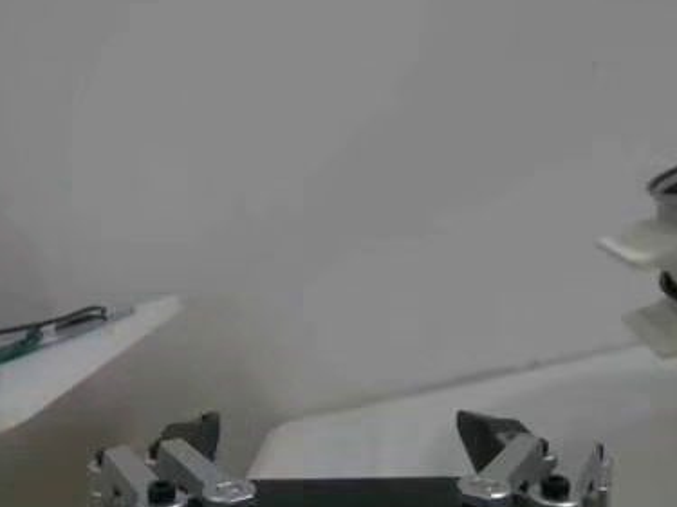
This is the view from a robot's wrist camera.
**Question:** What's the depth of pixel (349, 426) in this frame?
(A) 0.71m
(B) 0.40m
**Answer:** (A) 0.71m

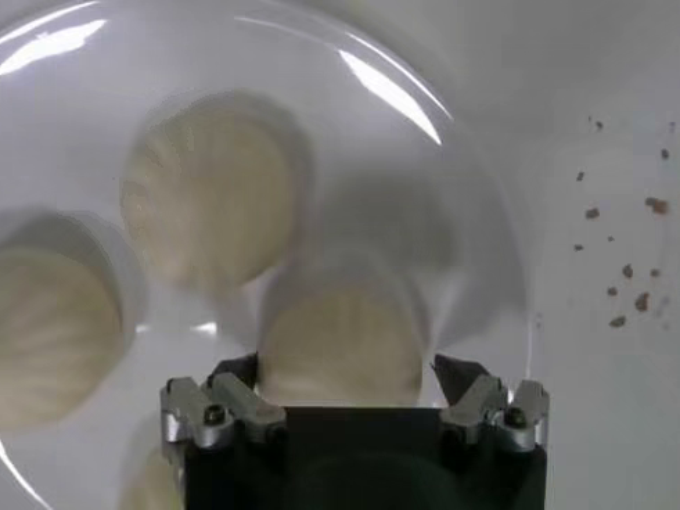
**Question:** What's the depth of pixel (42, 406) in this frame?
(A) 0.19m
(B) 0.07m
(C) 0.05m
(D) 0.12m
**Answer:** (A) 0.19m

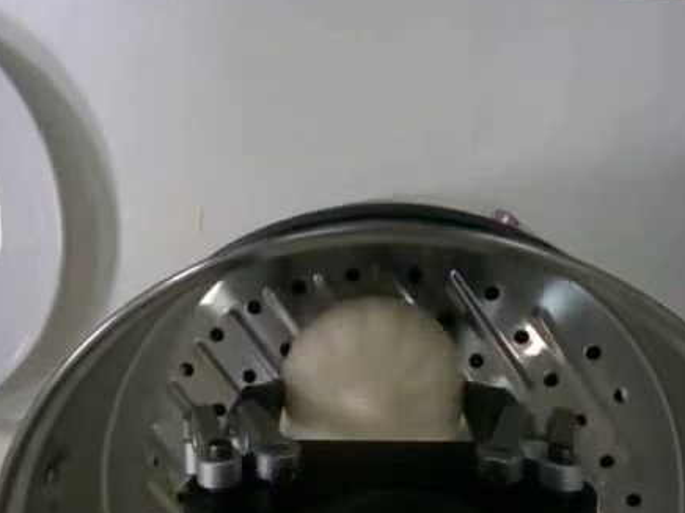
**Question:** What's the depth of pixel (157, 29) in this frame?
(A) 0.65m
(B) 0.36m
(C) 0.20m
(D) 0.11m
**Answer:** (B) 0.36m

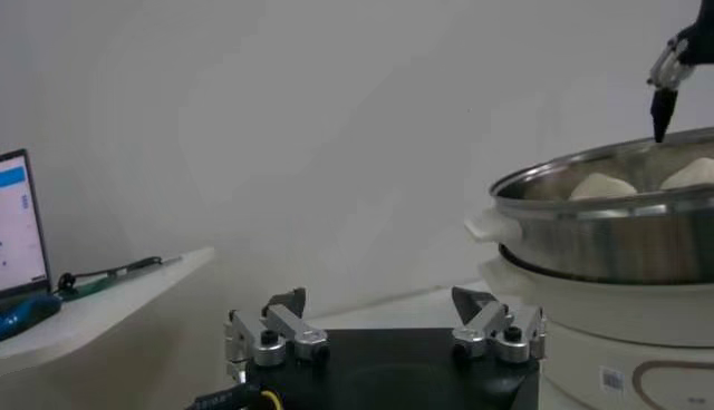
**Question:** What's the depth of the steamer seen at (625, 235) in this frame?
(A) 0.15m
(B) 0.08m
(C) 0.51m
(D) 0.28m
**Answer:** (D) 0.28m

